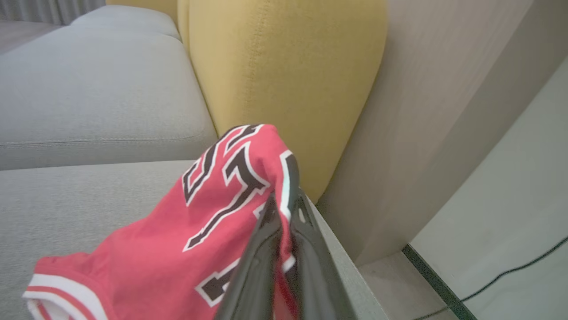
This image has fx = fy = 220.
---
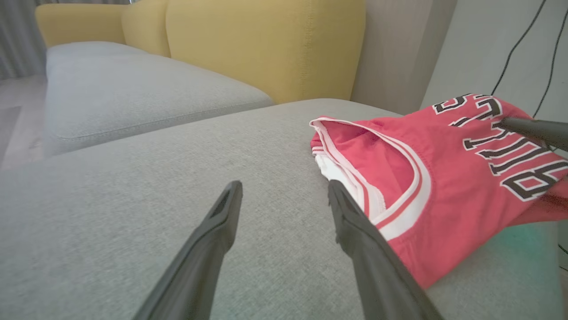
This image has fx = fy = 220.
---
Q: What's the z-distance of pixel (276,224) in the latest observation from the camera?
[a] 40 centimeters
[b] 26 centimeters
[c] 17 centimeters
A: [c] 17 centimeters
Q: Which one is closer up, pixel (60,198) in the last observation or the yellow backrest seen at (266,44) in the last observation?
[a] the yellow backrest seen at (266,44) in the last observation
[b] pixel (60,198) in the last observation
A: [b] pixel (60,198) in the last observation
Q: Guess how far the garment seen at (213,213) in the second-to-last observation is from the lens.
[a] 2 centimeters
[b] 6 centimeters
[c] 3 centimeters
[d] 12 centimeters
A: [d] 12 centimeters
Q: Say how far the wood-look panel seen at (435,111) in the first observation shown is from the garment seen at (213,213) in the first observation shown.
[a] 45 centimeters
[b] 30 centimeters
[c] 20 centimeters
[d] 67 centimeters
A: [a] 45 centimeters
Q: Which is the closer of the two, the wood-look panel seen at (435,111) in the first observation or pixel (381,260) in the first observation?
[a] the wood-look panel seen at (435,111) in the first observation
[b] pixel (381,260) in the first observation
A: [a] the wood-look panel seen at (435,111) in the first observation
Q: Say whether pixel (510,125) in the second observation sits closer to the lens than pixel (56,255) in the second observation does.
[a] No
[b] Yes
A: [a] No
